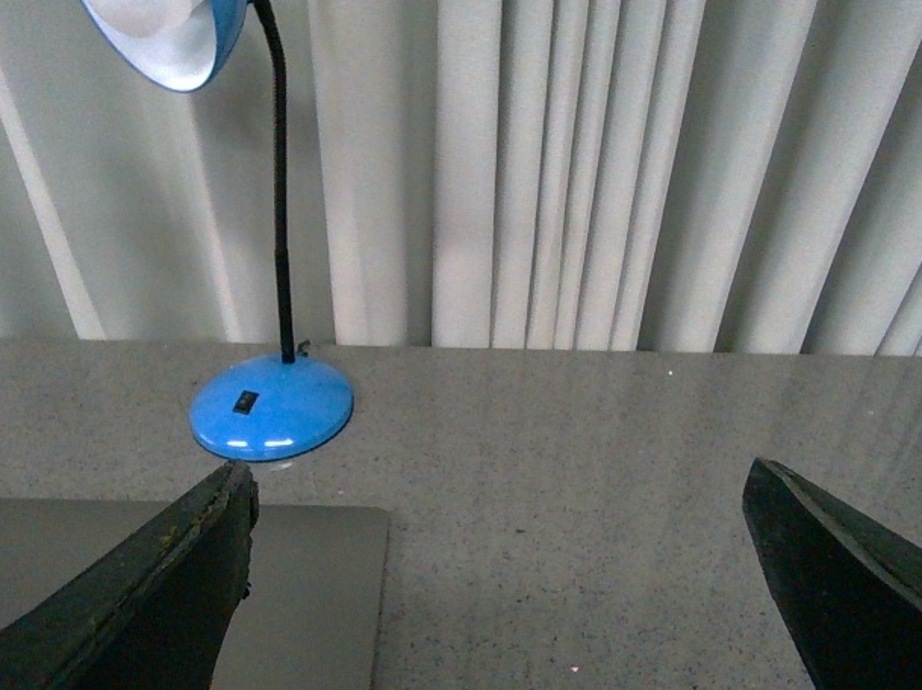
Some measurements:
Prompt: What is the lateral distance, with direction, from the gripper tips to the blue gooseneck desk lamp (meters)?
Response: Left 0.164 metres

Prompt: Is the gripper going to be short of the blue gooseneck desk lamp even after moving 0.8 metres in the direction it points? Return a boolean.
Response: False

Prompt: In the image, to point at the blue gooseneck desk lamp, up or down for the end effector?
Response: Up

